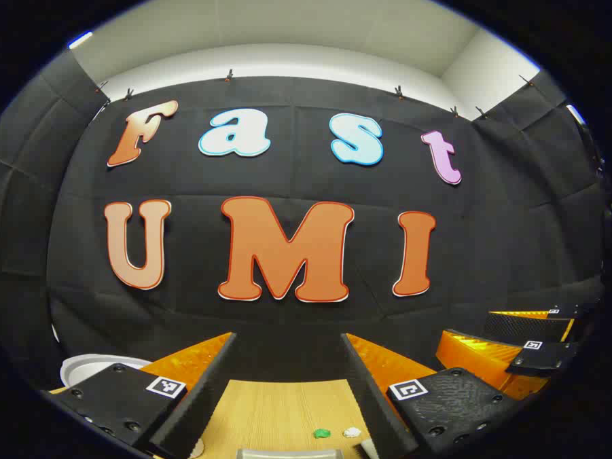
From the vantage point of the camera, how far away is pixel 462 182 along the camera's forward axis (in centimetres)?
65.4

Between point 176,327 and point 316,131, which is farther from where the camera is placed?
point 316,131

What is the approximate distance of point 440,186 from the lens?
2.076ft

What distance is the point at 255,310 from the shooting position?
45.0cm

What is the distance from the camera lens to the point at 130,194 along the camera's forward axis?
466 mm

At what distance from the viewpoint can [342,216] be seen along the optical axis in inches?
20.72

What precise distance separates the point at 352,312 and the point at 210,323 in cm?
34.7

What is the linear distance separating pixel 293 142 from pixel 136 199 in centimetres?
49.9

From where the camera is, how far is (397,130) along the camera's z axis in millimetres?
666

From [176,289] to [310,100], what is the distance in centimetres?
81.9

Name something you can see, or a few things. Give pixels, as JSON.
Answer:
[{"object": "tabletop", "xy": [276, 409]}]

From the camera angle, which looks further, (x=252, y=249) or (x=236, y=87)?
(x=236, y=87)

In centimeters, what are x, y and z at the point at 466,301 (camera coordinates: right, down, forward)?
(54.6, 26.5, 53.5)

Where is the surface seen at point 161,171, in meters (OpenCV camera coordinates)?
(-0.421, -0.199, 0.507)

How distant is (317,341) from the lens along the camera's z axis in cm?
46.3

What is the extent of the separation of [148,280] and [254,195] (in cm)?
37.0

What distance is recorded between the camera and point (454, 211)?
0.619 metres
